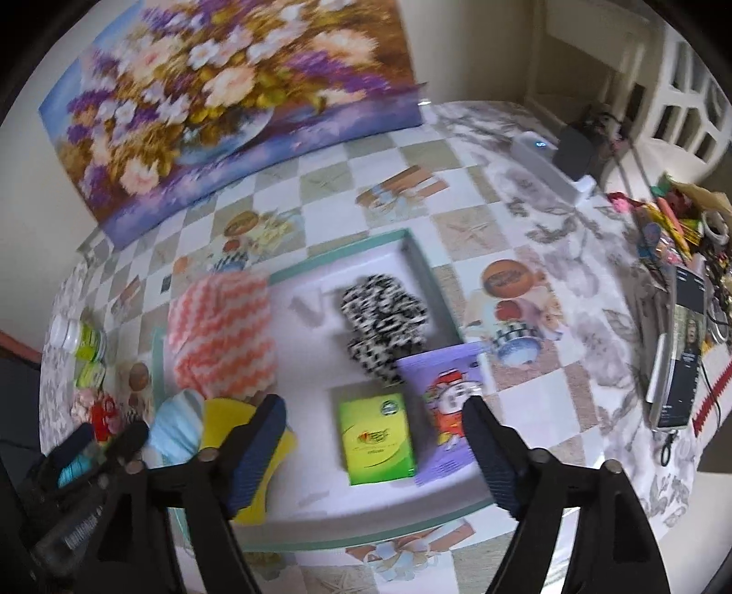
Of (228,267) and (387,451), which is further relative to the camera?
(228,267)

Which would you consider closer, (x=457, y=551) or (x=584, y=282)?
(x=457, y=551)

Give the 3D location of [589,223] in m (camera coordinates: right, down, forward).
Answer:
(0.255, -0.116, 0.241)

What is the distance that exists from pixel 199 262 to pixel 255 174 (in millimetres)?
154

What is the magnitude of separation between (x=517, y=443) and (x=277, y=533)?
0.223 meters

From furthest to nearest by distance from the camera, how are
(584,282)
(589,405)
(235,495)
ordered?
(584,282) > (589,405) > (235,495)

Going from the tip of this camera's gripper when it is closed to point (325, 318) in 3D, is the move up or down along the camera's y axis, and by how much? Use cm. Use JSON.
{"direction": "up", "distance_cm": 3.9}

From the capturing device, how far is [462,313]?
23.1cm

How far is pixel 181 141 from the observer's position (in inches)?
10.70

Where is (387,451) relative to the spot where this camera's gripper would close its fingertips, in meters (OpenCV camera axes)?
(0.010, 0.052, 0.049)

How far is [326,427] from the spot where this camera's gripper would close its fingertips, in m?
0.104

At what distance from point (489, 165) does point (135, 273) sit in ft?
1.781

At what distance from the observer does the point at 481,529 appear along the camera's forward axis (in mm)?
166

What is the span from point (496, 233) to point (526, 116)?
11.70 inches

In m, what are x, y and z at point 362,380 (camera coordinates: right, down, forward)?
(-0.007, 0.047, 0.222)

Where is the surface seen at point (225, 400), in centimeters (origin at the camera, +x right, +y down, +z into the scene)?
(-11.1, 6.0, 18.8)

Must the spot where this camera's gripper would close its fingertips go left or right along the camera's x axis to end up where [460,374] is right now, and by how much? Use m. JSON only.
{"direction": "right", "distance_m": 0.054}

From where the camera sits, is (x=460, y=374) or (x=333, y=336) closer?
(x=460, y=374)

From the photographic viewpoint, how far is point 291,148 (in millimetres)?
329

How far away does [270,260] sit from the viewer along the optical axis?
0.281m

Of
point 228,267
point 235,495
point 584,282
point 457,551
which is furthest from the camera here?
point 228,267

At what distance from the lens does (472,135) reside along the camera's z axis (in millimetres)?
311

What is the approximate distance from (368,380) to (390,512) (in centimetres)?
11.0

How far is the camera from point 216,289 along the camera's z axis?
0.225 m

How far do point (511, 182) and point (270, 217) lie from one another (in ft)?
0.950

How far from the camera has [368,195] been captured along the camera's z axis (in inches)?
11.42

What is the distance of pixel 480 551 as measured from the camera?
6.23 inches
